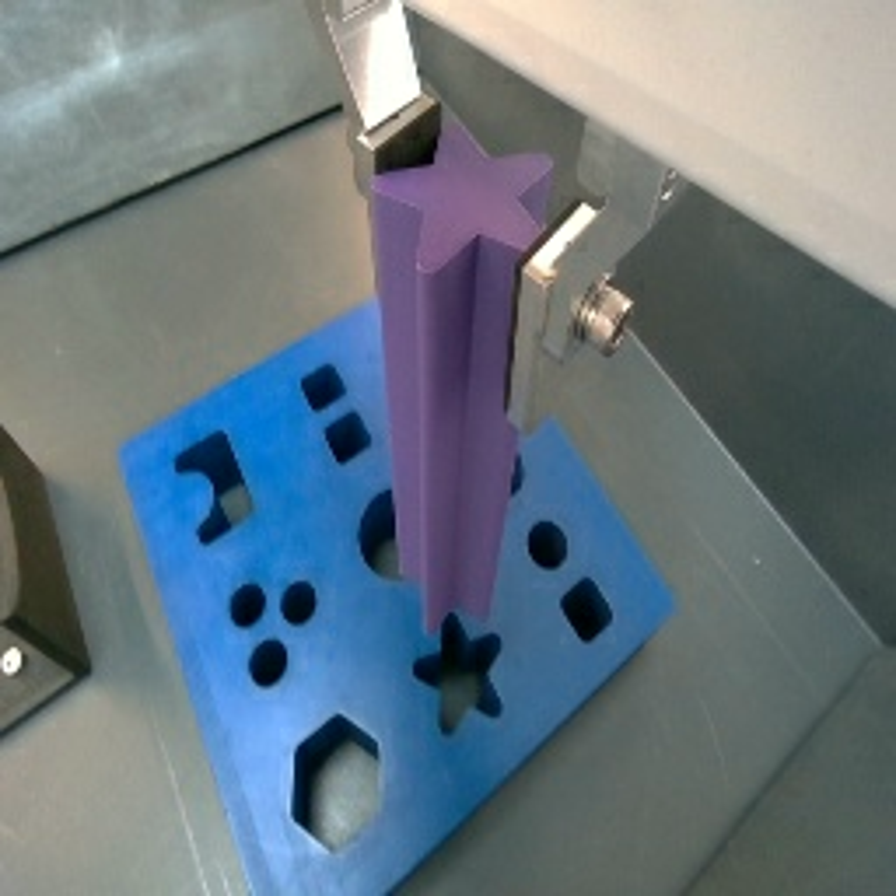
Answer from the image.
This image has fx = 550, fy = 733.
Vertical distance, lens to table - 31.7 centimetres.
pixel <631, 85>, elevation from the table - 27.5 centimetres.
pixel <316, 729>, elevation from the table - 4.8 centimetres.
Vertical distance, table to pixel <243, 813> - 5.0 centimetres.
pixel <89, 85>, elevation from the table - 5.4 centimetres.
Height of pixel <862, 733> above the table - 1.9 centimetres.
